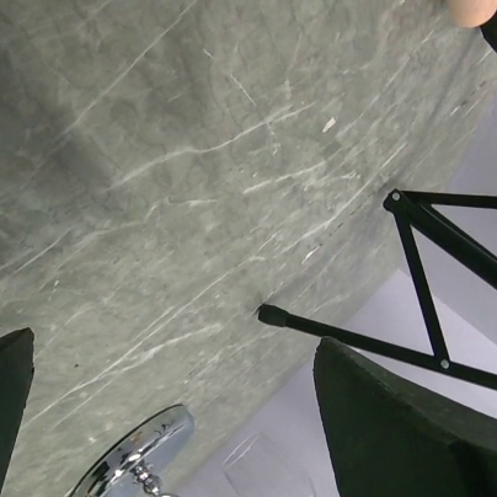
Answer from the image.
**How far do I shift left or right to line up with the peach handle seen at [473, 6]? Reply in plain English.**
I need to move sideways to line up with the peach handle seen at [473, 6], and the move is 14.9 cm right.

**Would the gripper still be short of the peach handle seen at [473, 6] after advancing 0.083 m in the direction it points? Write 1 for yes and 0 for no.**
1

